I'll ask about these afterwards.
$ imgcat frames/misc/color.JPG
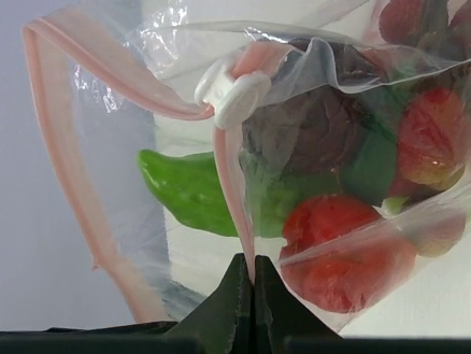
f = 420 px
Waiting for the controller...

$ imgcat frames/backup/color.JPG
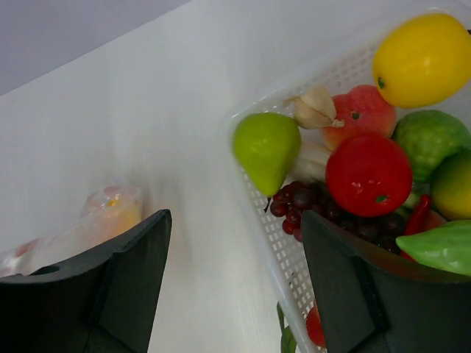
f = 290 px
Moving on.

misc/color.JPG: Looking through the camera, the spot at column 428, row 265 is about 36.0cm away.
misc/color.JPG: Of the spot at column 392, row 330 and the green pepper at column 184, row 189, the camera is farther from the spot at column 392, row 330.
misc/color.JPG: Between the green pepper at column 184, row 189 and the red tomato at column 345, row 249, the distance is 8.2cm.
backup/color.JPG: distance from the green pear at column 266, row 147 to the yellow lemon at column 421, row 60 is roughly 14.9cm
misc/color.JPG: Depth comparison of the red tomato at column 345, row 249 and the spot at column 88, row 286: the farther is the spot at column 88, row 286.
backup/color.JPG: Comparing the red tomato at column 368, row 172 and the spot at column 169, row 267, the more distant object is the spot at column 169, row 267.
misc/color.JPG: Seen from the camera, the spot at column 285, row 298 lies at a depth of 9.8cm.
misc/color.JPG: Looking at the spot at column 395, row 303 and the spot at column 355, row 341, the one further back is the spot at column 395, row 303.
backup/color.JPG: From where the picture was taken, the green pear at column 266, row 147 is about 28.2cm away.
